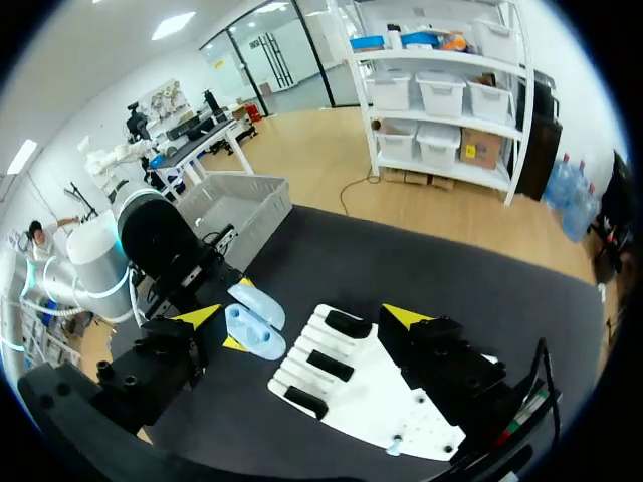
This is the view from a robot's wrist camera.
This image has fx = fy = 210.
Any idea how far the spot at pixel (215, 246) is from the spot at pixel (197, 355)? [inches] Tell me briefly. Going straight from the spot at pixel (215, 246) to the spot at pixel (197, 355) covers 5.7 in.
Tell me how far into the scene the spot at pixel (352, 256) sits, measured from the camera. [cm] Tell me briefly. From where the picture was taken, the spot at pixel (352, 256) is about 36.5 cm away.
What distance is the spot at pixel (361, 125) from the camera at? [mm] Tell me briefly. The estimated depth of the spot at pixel (361, 125) from the camera is 2413 mm.
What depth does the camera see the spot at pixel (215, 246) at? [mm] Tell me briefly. The spot at pixel (215, 246) appears at a camera distance of 200 mm.
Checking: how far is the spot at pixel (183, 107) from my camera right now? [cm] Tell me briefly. From where the picture was taken, the spot at pixel (183, 107) is about 313.4 cm away.
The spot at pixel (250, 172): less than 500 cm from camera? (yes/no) yes
